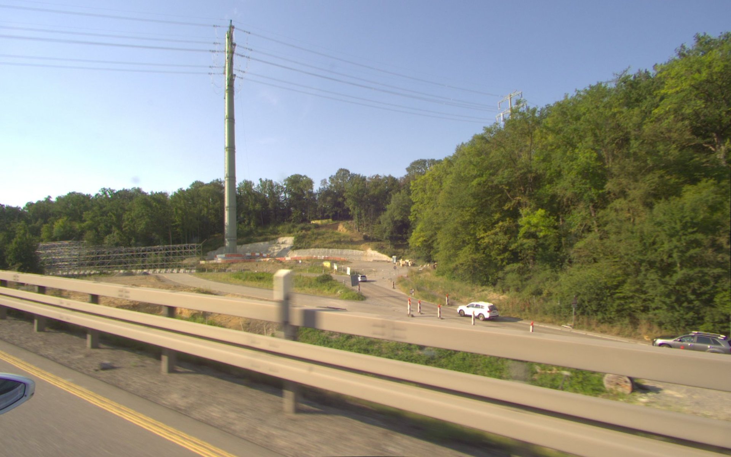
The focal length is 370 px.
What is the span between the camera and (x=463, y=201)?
51.2 m

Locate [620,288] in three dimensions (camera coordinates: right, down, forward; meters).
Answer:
(22.62, 4.56, 33.21)

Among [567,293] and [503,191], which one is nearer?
[567,293]

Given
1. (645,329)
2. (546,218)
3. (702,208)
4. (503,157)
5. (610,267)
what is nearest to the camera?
(702,208)

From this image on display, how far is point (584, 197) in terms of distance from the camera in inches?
1544

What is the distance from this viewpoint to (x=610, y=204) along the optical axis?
43496 mm

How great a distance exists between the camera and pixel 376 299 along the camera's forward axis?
54.3 meters

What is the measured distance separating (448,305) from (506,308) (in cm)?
781

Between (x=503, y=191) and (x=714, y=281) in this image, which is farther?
(x=503, y=191)

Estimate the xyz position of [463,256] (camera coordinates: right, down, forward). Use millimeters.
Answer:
(12959, 2733, 49851)

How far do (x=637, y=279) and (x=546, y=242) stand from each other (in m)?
15.9

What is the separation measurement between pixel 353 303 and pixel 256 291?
68.6 feet

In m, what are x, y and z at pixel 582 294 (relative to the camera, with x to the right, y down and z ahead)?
(20.57, 5.43, 35.57)

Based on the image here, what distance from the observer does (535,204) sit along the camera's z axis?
44191 mm

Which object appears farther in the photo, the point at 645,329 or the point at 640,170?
the point at 640,170

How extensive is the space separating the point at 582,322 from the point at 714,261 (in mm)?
11253

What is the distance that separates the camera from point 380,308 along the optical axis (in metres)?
46.2

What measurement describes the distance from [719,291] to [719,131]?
2282 centimetres

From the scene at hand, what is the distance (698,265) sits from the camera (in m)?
29.4

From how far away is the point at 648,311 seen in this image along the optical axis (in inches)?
1275

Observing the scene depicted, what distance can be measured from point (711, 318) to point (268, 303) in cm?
4499

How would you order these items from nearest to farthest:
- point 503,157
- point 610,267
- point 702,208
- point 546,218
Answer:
point 702,208 < point 610,267 < point 546,218 < point 503,157

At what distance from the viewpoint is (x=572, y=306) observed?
34771 millimetres
